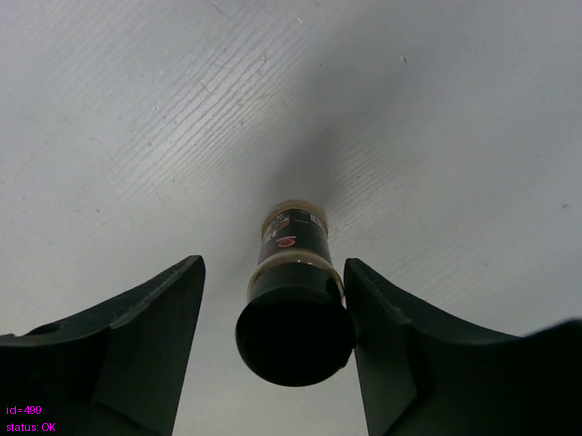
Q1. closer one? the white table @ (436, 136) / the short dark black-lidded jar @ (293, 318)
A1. The short dark black-lidded jar.

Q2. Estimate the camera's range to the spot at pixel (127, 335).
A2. Roughly 8.1 centimetres.

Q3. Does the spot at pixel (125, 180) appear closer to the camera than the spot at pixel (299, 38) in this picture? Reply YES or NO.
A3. NO.

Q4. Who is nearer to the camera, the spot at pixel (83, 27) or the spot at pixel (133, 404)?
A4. The spot at pixel (133, 404).

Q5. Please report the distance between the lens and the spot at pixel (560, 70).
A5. Roughly 18.1 centimetres.

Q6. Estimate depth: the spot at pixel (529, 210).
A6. Roughly 20.8 centimetres.

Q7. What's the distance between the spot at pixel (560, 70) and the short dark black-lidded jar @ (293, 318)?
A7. Roughly 18.9 centimetres.

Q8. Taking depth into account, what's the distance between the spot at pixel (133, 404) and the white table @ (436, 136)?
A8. Roughly 18.5 centimetres.

